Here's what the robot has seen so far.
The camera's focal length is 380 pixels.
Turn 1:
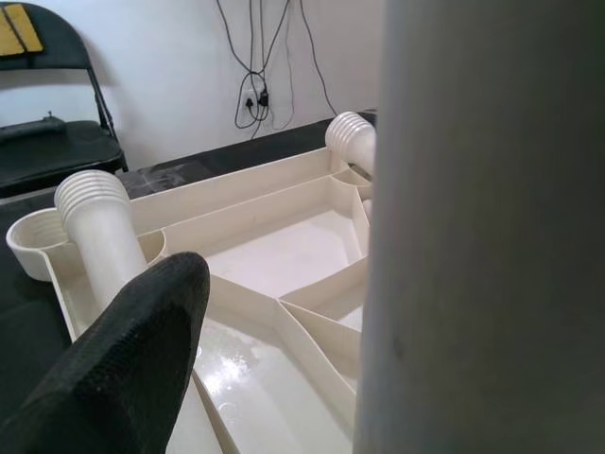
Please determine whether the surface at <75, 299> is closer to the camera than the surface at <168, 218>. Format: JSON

{"estimate": true}

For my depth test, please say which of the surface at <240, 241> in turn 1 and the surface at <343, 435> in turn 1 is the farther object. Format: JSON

{"estimate": "surface at <240, 241> in turn 1"}

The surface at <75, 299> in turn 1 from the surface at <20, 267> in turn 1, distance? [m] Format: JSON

{"estimate_m": 0.081}

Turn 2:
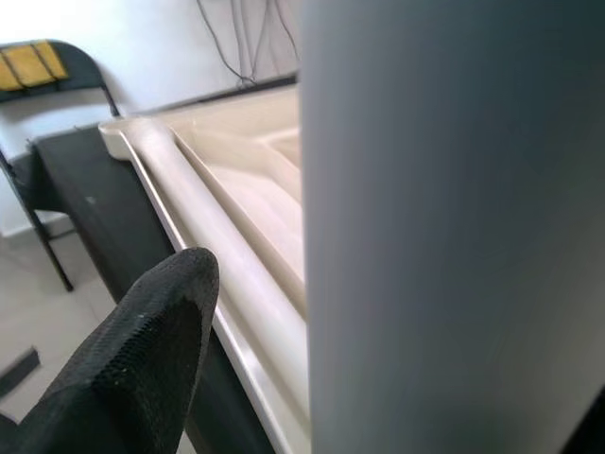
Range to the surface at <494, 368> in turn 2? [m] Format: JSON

{"estimate_m": 0.069}

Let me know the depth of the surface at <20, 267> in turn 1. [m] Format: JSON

{"estimate_m": 0.305}

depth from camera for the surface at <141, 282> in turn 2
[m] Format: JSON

{"estimate_m": 0.078}

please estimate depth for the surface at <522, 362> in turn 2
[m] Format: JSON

{"estimate_m": 0.068}

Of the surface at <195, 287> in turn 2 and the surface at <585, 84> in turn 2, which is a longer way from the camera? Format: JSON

{"estimate": "surface at <195, 287> in turn 2"}

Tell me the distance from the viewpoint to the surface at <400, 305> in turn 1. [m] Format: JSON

{"estimate_m": 0.061}

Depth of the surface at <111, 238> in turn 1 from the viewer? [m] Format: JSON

{"estimate_m": 0.239}

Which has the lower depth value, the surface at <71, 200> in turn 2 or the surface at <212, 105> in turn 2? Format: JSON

{"estimate": "surface at <71, 200> in turn 2"}

